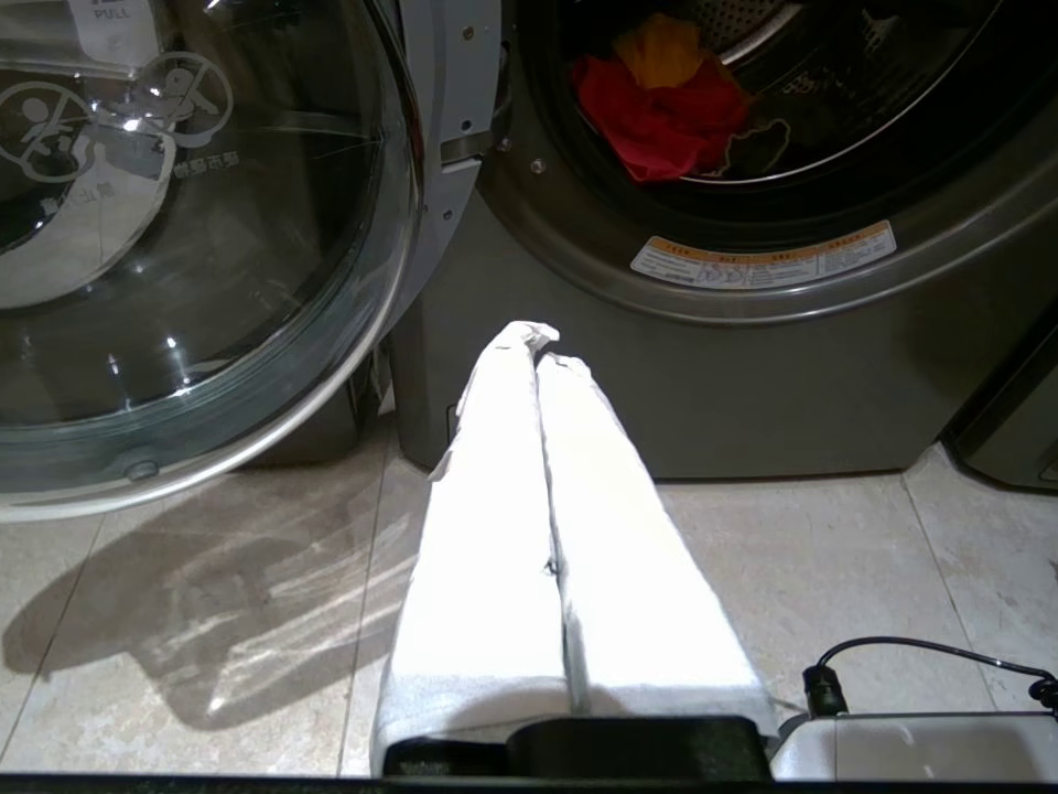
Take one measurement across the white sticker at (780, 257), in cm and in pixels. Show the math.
Actual size ≈ 23.6 cm
Opposite edges: (632, 268), (897, 250)
Size in the image = sqrt((897 - 632)^2 + (268 - 250)^2) = 266 px
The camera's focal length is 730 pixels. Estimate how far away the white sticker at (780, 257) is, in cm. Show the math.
Depth = focal length * actual size / size in the image = 730 * 23.6 / 266 = 64.8 cm
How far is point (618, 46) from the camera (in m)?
0.781
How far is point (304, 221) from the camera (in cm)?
46.9
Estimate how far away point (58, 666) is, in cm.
74.9
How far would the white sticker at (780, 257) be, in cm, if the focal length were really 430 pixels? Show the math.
Depth = focal length * actual size / size in the image = 430 * 23.6 / 266 = 38.2 cm
